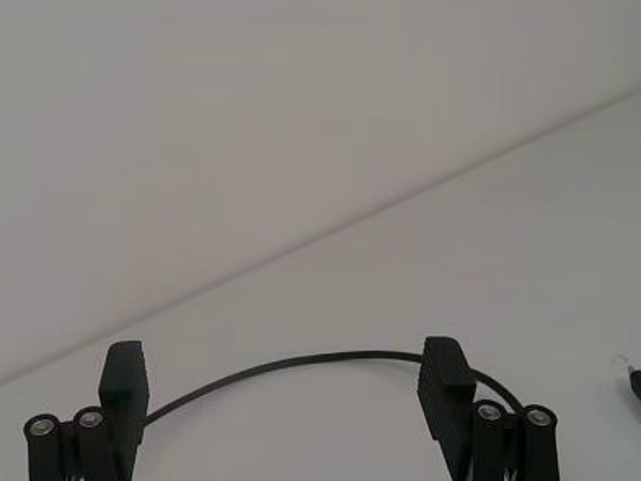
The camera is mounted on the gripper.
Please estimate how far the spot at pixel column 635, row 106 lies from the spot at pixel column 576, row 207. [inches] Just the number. 11.7
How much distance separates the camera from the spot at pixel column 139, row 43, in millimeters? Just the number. 424
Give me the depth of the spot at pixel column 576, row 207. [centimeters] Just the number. 55.5
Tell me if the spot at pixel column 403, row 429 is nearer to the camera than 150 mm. No.
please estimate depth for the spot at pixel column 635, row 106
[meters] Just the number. 0.782
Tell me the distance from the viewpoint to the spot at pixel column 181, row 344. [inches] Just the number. 17.7
